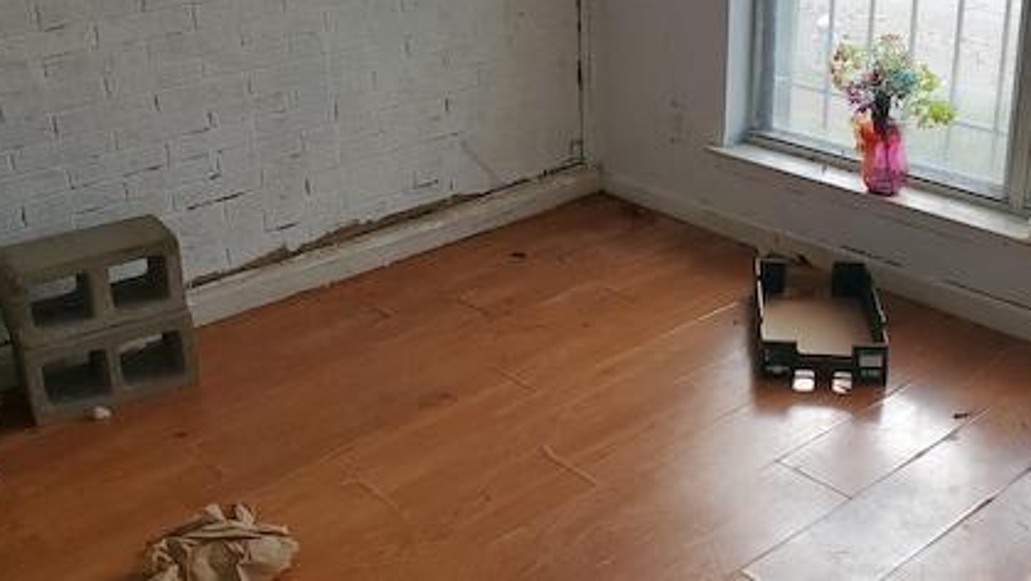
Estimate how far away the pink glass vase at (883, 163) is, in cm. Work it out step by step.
Opposite edges: (889, 120), (894, 195)
Actual size ~ 19.5 cm
Size in the image = sqrt((894 - 889)**2 + (195 - 120)**2) = 75 px
Focal length ~ 1260 px
Distance = focal length * actual size / size in the image = 1260 * 19.5 / 75 = 327.6 cm
